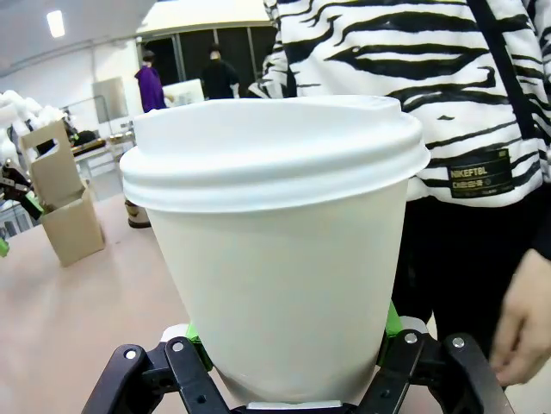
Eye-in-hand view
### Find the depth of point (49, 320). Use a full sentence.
The distance between the lens and point (49, 320) is 30 cm.

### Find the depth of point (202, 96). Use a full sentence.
The distance between the lens and point (202, 96) is 471 cm.

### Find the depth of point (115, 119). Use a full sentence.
The distance between the lens and point (115, 119) is 527 cm.

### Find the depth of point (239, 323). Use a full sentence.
The distance between the lens and point (239, 323) is 8 cm.

